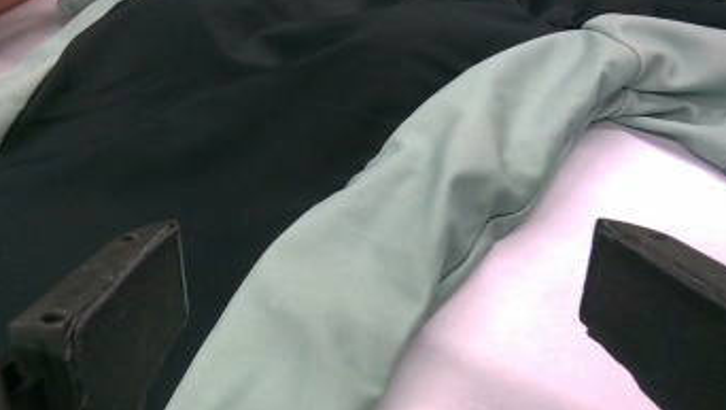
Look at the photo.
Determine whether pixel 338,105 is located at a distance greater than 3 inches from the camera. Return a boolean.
True

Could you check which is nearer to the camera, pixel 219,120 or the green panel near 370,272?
That would be the green panel near 370,272.

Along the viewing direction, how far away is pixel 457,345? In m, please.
Pixel 457,345 sits about 0.143 meters away.

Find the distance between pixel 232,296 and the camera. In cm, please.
15.5 centimeters.

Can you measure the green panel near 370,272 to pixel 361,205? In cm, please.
About 2.5 centimeters.

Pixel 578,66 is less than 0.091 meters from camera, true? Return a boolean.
False

